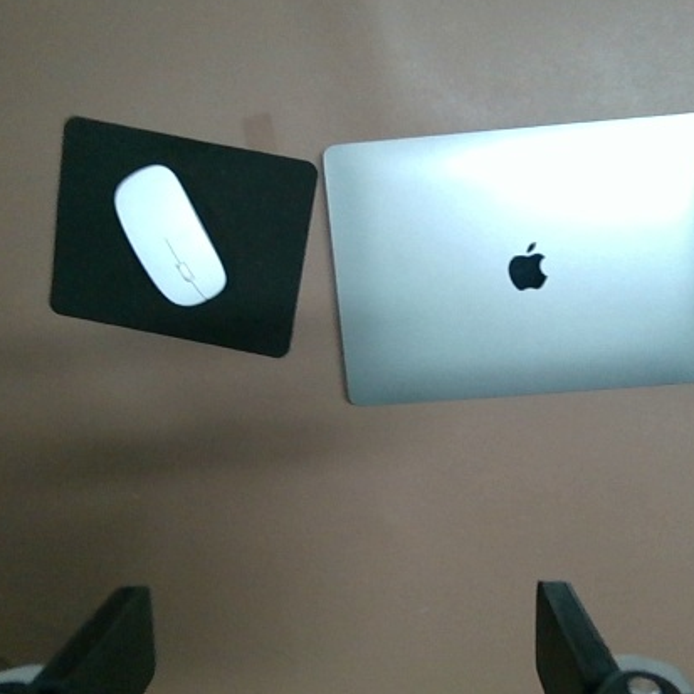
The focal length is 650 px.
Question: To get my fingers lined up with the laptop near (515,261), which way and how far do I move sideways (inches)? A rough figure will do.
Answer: It comes to 4in right.

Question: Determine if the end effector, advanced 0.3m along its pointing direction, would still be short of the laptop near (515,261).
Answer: yes

